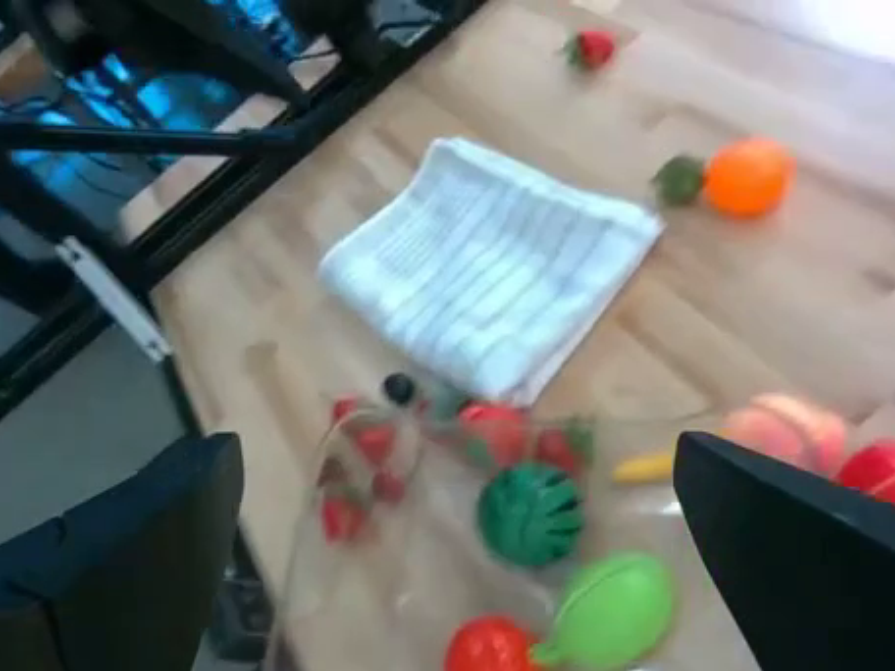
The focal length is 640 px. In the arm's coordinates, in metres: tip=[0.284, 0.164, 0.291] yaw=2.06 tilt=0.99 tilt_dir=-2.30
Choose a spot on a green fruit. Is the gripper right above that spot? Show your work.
Green fruit: pixel (530, 520)
Spot straight below the gripper: (697, 643)
Offset right in the picture: about -0.069 m
Offset up in the picture: about 0.060 m
Picture right, in the arm's axes = (cos(yaw), sin(yaw)) = (cos(2.06), sin(2.06)) = (-0.470, 0.883)
Picture up, in the arm's axes = (-sin(yaw), cos(yaw)) = (-0.883, -0.470)
Move = offset right * picture right + offset up * picture up = -0.069 * (-0.470, 0.883) + 0.060 * (-0.883, -0.470) = (-0.021, -0.089) m
Target = tip + move = (0.284, 0.164) + (-0.021, -0.089) = (0.263, 0.075) m
Distance to move = sqrt((-0.021)^2 + (-0.089)^2) = 0.091 m
Lined up (within 0.02 m)? 0.091 >= 0.02, so no
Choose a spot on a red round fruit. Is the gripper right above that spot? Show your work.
Red round fruit: pixel (487, 666)
Spot straight below the gripper: (697, 643)
Offset right in the picture: about -0.103 m
Offset up in the picture: about -0.010 m
Picture right, in the arm's axes = (cos(yaw), sin(yaw)) = (cos(2.06), sin(2.06)) = (-0.470, 0.883)
Picture up, in the arm's axes = (-sin(yaw), cos(yaw)) = (-0.883, -0.470)
Move = offset right * picture right + offset up * picture up = -0.103 * (-0.470, 0.883) + (-0.010) * (-0.883, -0.470) = (0.057, -0.086) m
Target = tip + move = (0.284, 0.164) + (0.057, -0.086) = (0.341, 0.078) m
Distance to move = sqrt(0.057^2 + (-0.086)^2) = 0.103 m
Lined up (within 0.02 m)? 0.103 >= 0.02, so no
